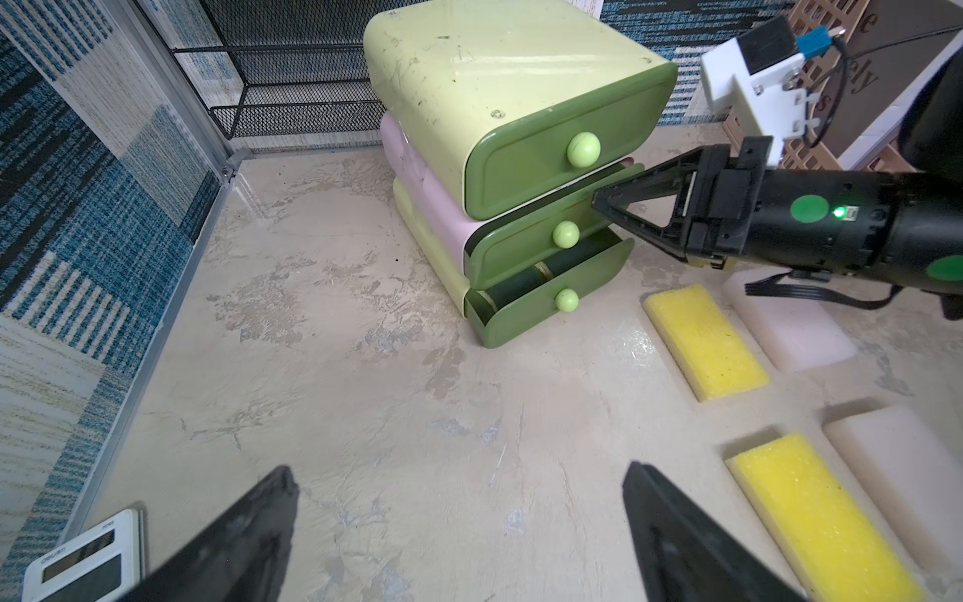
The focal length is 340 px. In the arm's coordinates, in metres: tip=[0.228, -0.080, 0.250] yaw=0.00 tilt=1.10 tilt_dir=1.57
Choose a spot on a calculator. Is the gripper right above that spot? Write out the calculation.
Calculator: at (83, 558)
Where the gripper would land: (465, 531)
Gap right in the picture ≈ -0.307 m
Gap up in the picture ≈ -0.018 m
Picture right, in the arm's axes = (cos(yaw), sin(yaw)) = (cos(0.00), sin(0.00)) = (1.000, 0.000)
Picture up, in the arm's axes = (-sin(yaw), cos(yaw)) = (0.000, 1.000)
Move = gap right × picture right + gap up × picture up = -0.307 × (1.000, 0.000) + (-0.018) × (0.000, 1.000) = (-0.307, -0.018) m
New position = tip + move = (0.228, -0.080) + (-0.307, -0.018) = (-0.079, -0.098) m
Length of the move = √((-0.307)² + (-0.018)²) = 0.308 m
Lined up (within 0.02 m)? 0.308 ≥ 0.02, so no
